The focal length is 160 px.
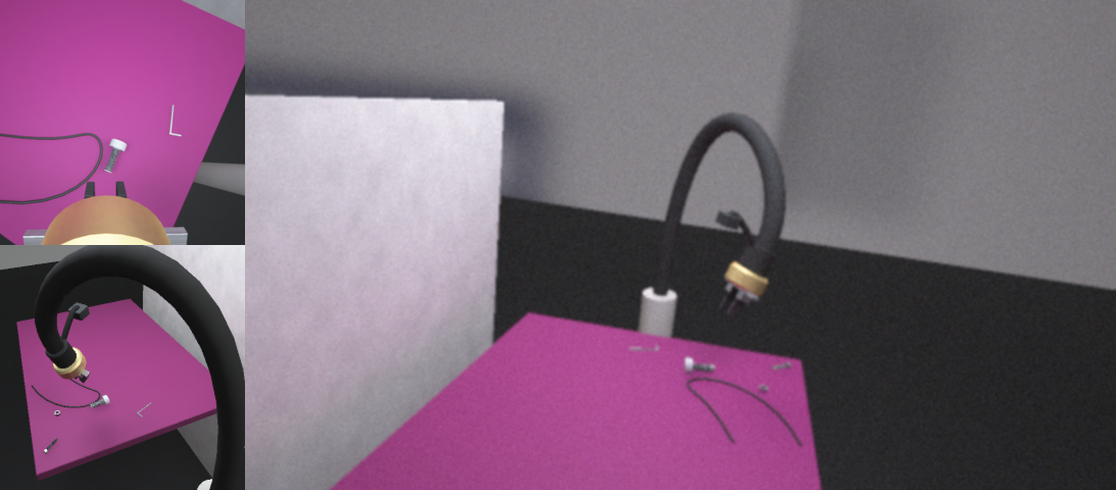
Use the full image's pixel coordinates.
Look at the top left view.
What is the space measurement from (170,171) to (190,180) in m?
0.039

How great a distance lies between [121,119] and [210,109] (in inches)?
7.44

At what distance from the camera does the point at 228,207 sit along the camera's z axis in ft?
3.221

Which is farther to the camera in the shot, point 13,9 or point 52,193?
point 13,9

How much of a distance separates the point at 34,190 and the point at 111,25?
39.4cm

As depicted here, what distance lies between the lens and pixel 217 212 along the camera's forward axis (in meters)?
0.968

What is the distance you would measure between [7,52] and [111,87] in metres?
0.249

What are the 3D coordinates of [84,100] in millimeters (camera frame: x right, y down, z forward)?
(-80, -47, 320)

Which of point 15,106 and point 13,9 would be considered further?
point 13,9

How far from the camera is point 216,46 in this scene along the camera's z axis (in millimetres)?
386

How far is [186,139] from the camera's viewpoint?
32.7cm

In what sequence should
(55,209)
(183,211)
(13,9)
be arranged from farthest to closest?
(183,211), (13,9), (55,209)

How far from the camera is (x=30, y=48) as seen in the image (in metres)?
0.332

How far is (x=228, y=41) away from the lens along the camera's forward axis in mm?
393

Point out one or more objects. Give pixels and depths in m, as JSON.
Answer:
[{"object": "bolt", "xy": [116, 149], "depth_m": 0.285}, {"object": "hex key", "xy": [171, 123], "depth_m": 0.327}]

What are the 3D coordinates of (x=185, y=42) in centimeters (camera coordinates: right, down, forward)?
(14.5, -18.7, 37.9)

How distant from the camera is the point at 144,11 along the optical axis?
388mm

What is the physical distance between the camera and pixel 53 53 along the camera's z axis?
0.336 m
